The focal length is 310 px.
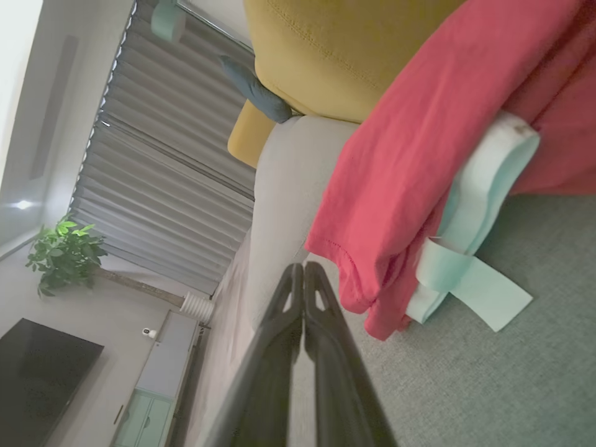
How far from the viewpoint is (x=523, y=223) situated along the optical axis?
0.540 feet

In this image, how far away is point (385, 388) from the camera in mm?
193

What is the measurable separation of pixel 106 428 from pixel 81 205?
106.73 inches

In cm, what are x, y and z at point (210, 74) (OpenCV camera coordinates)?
(-95.6, -163.3, 347.7)

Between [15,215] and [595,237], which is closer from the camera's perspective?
[595,237]

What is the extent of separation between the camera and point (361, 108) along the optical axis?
61.1 cm

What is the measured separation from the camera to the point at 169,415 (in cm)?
218.4

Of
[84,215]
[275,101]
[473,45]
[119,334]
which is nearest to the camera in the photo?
[473,45]

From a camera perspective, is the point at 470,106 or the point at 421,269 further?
the point at 421,269

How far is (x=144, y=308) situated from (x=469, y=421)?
12.612 ft

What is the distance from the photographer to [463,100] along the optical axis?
14.8 centimetres

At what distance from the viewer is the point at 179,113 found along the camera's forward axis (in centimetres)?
357.1

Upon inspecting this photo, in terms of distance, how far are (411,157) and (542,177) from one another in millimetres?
60

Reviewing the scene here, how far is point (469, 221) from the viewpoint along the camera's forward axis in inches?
6.44

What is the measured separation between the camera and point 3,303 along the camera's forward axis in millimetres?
2636

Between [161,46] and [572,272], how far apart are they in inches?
159.13

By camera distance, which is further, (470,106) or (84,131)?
(84,131)

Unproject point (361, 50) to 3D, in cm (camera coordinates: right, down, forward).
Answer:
(9.8, -26.7, 49.1)

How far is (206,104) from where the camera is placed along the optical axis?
3.574 meters

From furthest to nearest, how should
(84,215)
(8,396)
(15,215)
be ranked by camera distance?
(84,215) > (15,215) > (8,396)

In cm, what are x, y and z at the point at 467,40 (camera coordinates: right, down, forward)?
(9.1, -9.9, 16.9)

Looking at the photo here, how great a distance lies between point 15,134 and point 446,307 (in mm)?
3878

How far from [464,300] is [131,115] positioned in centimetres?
409.4
